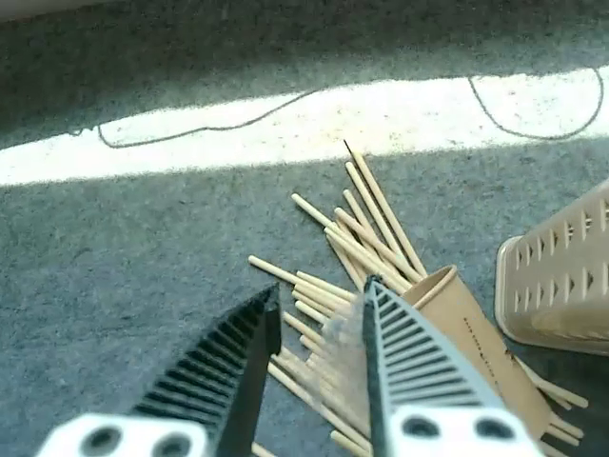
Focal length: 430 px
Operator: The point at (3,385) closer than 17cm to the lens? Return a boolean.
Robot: false
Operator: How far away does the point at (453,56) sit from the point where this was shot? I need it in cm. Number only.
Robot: 35.2
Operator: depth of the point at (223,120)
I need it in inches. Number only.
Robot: 14.1
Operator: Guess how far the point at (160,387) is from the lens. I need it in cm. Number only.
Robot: 9.0
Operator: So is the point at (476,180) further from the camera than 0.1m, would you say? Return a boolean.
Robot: true
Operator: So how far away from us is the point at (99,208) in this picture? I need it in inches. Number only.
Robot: 13.6
